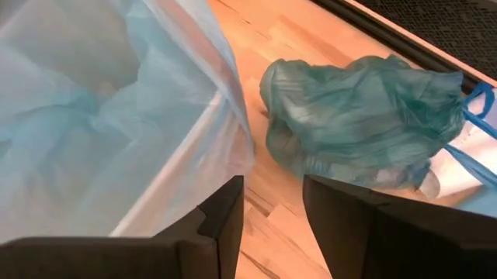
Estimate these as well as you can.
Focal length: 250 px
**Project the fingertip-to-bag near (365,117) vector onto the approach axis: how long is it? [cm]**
about 15.0 cm

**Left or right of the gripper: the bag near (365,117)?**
right

